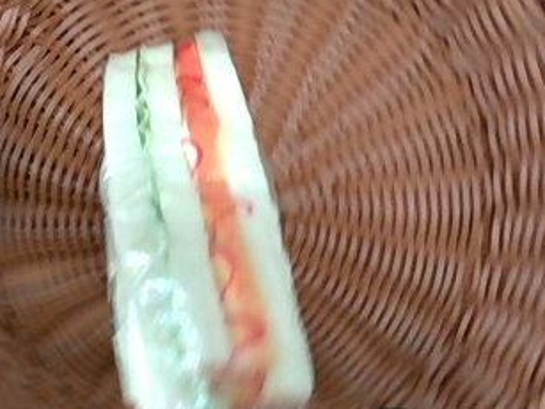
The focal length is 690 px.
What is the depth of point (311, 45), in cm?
28.4
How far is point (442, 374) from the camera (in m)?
0.289
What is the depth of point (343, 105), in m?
0.288
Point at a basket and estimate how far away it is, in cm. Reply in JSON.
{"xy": [453, 152], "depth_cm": 28.6}
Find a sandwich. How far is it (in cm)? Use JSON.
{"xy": [196, 251], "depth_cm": 23.1}
